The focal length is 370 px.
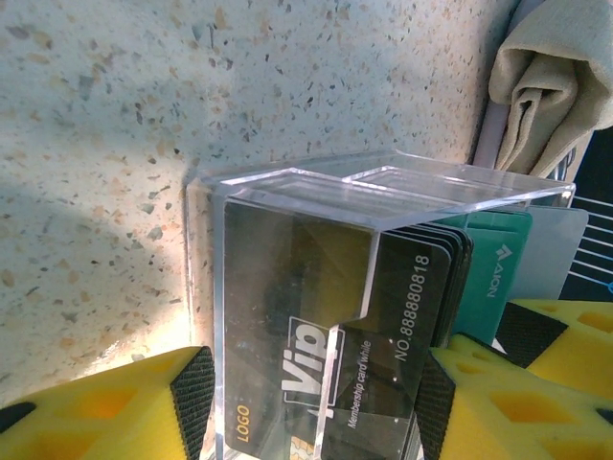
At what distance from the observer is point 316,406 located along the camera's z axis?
0.334ft

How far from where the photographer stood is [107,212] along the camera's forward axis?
0.270 feet

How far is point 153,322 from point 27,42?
68 mm

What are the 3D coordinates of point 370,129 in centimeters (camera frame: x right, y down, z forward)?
(2.4, -3.8, 14.1)

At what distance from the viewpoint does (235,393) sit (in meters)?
0.115

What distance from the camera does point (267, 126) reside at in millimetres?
106

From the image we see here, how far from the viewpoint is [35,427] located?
56 millimetres

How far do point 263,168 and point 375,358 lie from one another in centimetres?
6.1

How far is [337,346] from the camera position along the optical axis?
0.093 meters

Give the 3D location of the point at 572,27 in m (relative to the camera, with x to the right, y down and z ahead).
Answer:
(0.115, -0.087, 0.160)

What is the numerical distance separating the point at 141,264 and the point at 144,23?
0.054 metres

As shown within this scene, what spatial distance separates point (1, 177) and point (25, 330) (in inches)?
1.28

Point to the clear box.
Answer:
(287, 287)

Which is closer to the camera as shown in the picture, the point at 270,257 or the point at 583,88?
the point at 270,257

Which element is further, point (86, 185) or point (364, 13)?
point (364, 13)

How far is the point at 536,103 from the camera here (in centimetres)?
17.7

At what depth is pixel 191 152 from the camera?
92 millimetres
